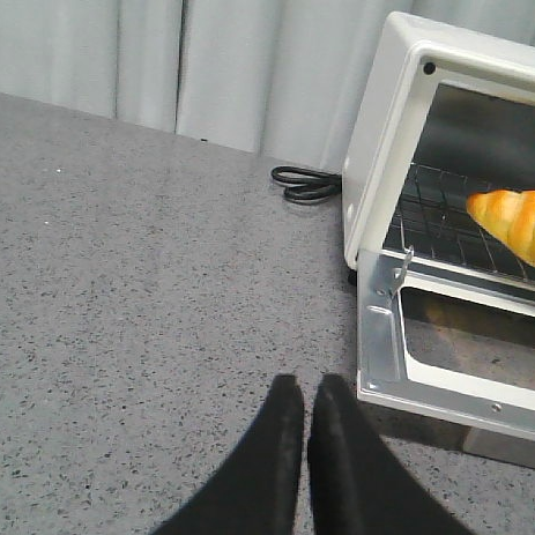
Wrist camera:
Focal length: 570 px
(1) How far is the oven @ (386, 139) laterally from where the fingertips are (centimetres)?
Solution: 5.9 cm right
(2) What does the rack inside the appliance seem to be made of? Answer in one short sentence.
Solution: It seems to be made of metal wire.
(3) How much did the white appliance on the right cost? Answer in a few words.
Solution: Can't tell from the photo.
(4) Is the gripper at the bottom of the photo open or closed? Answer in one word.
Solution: Closed
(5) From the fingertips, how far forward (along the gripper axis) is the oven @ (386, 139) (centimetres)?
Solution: 31.5 cm
